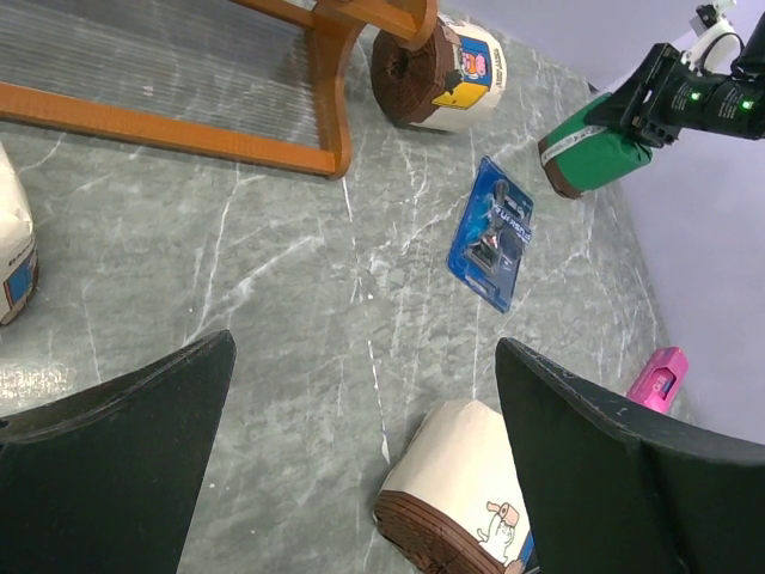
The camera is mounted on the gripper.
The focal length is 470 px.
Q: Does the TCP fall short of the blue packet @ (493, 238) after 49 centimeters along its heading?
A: no
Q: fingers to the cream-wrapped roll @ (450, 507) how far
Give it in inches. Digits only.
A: 8.7
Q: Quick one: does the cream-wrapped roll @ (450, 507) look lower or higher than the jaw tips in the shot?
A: lower
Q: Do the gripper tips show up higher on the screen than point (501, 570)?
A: yes
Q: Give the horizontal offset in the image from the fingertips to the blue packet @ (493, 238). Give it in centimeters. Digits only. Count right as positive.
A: 13.5
